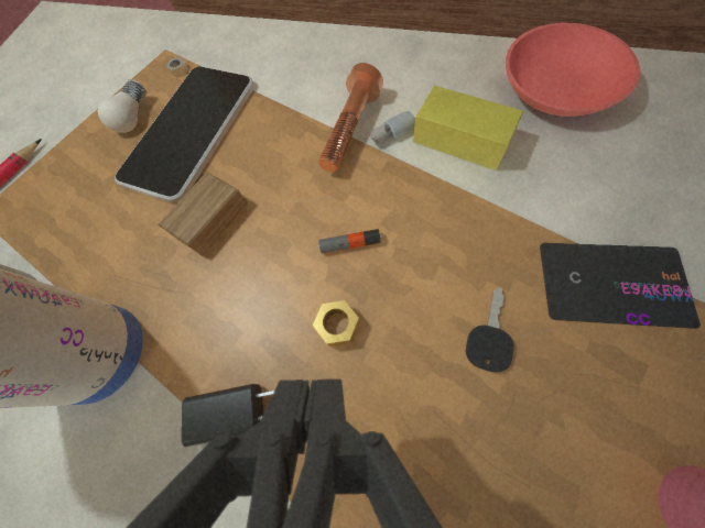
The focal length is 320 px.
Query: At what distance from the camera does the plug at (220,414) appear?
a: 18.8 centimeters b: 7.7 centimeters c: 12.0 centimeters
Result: a
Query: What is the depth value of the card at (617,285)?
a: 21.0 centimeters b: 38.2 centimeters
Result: a
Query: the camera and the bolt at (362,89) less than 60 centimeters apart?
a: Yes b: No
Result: a
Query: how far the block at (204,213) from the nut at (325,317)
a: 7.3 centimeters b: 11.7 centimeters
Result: b
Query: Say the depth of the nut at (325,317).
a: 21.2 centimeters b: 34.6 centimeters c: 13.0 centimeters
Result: a
